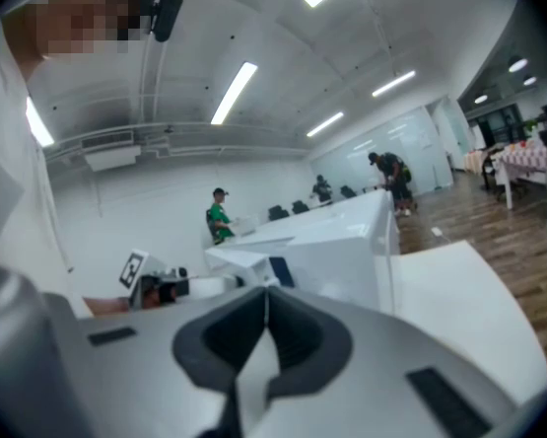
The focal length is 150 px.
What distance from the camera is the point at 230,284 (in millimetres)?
161

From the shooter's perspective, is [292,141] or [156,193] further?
[292,141]

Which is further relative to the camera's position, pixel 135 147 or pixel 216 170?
pixel 216 170

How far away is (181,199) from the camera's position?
2.77m

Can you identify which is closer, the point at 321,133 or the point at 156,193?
the point at 156,193

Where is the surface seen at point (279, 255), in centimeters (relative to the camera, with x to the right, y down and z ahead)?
(1.0, 6.0, 24.2)

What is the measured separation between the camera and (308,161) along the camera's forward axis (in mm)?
5733

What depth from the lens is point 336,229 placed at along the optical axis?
0.17m

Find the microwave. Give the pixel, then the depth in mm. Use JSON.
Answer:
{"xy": [335, 248], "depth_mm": 138}

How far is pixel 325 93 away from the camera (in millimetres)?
3465

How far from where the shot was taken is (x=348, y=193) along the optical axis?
170.56 inches

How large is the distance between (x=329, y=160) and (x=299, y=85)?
2820 millimetres

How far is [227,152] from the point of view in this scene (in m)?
3.41

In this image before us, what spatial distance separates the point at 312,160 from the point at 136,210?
579.6 cm

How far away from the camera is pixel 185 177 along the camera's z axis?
2905 millimetres

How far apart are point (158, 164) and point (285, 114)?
3.87 metres

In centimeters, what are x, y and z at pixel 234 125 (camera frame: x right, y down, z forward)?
(-79.6, -191.5, 268.1)

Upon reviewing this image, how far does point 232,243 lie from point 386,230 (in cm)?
35.1
